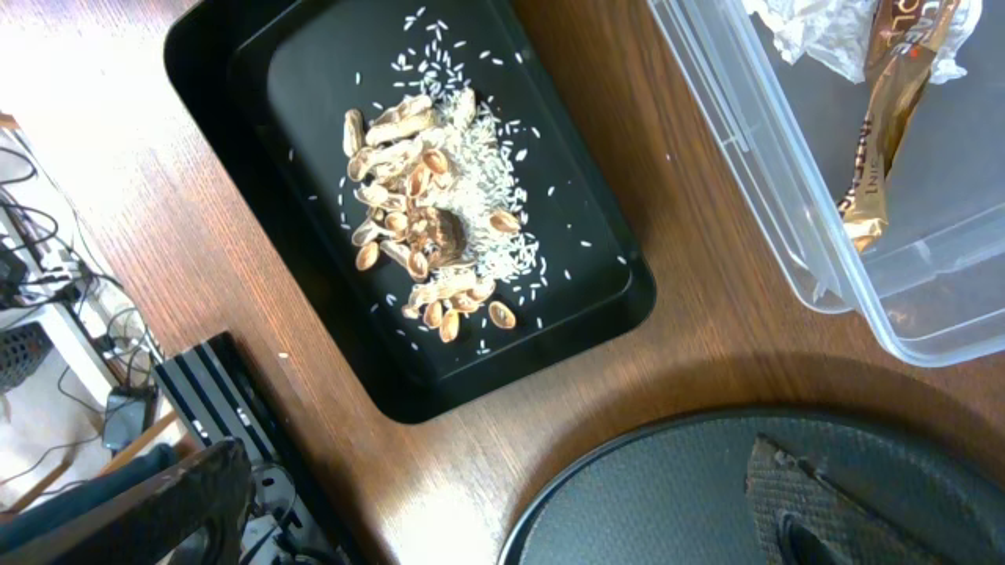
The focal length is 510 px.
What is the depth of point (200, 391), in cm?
36.5
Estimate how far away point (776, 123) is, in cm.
19.5
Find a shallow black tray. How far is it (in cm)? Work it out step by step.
Position in the image: (267, 60)
Edges: (274, 243), (553, 92)
Size in the image = √((553 - 274)² + (243 - 92)²) = 317 px
Actual size ≈ 19.0 cm
Distance = focal length · actual size / size in the image = 510 · 19.0 / 317 = 30.6 cm
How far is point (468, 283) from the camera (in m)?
0.327
